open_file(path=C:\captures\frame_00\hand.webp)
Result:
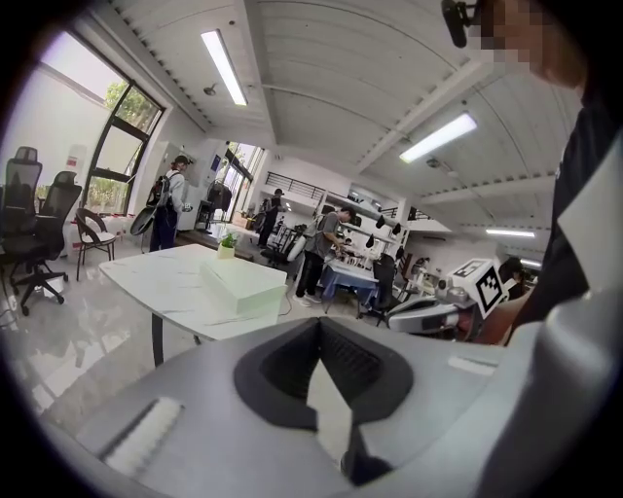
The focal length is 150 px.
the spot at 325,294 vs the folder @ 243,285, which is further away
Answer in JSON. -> {"estimate": "spot at 325,294"}
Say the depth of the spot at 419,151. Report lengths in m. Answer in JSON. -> {"estimate_m": 1.45}
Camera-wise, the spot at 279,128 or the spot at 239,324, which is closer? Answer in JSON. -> {"estimate": "spot at 239,324"}
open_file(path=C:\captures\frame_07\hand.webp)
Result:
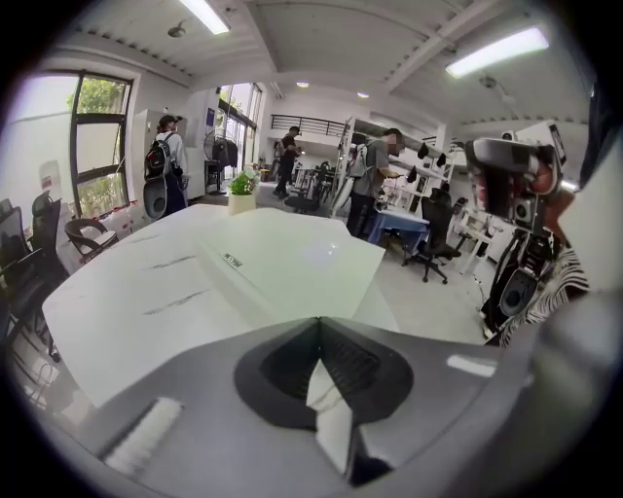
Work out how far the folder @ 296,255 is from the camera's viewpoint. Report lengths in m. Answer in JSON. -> {"estimate_m": 0.22}
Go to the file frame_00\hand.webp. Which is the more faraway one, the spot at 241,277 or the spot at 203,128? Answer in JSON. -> {"estimate": "spot at 203,128"}
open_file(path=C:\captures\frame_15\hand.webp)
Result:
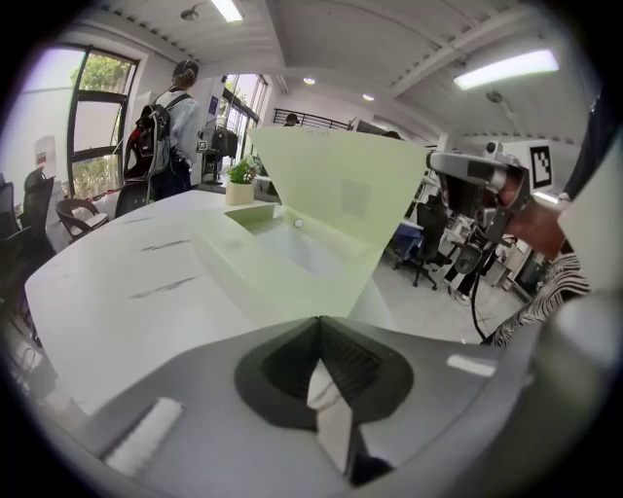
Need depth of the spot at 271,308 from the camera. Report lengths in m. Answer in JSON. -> {"estimate_m": 0.12}
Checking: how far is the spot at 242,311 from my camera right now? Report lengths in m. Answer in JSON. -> {"estimate_m": 0.16}
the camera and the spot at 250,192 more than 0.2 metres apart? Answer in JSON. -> {"estimate": true}
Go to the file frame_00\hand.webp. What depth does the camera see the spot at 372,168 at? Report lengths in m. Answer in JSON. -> {"estimate_m": 2.95}
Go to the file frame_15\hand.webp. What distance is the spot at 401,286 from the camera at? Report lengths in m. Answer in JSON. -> {"estimate_m": 1.62}
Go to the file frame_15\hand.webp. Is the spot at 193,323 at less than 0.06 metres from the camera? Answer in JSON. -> {"estimate": false}
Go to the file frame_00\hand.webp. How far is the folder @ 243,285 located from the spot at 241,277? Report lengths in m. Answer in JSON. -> {"estimate_m": 0.06}
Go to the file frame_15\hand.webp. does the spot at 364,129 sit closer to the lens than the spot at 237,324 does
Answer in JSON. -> {"estimate": false}
